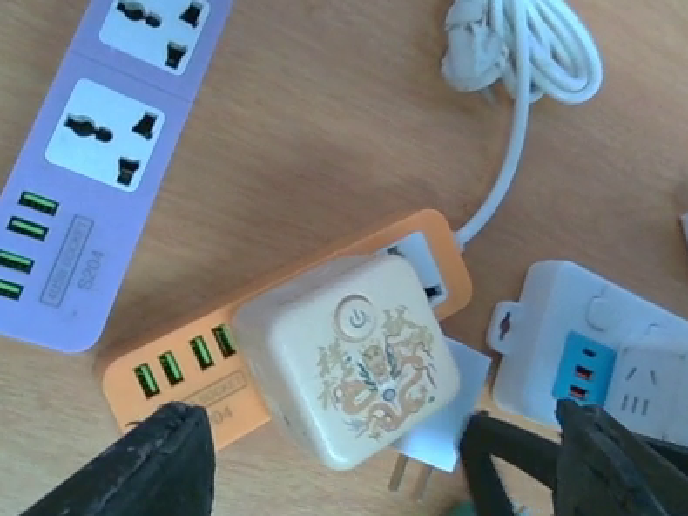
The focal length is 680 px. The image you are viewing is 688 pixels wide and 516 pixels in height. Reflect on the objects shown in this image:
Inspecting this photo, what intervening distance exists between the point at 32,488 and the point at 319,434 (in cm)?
12.5

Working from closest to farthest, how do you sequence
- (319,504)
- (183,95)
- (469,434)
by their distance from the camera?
(469,434) < (183,95) < (319,504)

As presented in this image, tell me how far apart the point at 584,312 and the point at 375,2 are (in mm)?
186

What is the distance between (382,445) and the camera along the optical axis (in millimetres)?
225

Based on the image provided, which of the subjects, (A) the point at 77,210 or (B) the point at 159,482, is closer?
(B) the point at 159,482

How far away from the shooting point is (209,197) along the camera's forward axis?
0.976 ft

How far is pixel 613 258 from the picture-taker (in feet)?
1.262

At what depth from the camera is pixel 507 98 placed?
1.180 ft

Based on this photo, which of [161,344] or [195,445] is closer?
[195,445]

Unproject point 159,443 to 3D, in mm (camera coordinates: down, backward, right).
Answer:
(22, -85, -22)

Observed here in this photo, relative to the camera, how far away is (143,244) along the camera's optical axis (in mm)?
286

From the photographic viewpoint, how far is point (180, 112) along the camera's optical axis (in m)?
0.263

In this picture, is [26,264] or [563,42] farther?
[563,42]

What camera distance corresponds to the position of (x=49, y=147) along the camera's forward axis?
0.804 ft

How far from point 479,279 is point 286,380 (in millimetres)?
162

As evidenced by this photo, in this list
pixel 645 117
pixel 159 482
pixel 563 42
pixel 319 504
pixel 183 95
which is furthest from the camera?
pixel 645 117

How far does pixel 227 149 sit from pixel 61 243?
3.33 inches

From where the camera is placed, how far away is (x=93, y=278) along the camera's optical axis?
25.0 cm

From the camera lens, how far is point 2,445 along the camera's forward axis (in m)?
0.266

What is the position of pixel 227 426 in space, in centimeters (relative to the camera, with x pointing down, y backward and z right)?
(6.3, -26.7, -4.4)

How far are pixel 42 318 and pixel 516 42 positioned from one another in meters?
0.250

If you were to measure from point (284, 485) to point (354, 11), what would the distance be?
0.730ft

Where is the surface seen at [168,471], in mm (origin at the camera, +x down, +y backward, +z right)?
(26, -88, -22)
